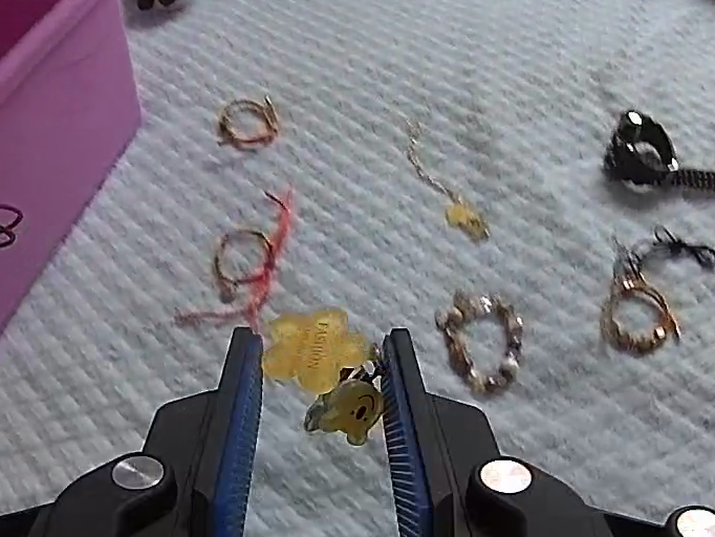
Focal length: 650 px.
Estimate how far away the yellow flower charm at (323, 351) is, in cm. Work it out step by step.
Actual size ≈ 1.9 cm
Endpoints: (268, 341), (366, 359)
Apparent size = √((366 − 268)² + (359 − 341)²) = 100 px
Depth = focal length × actual size / apparent size = 650 × 1.9 / 100 = 12.3 cm
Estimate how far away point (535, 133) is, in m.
0.558
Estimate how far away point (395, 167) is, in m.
0.544
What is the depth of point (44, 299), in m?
0.477
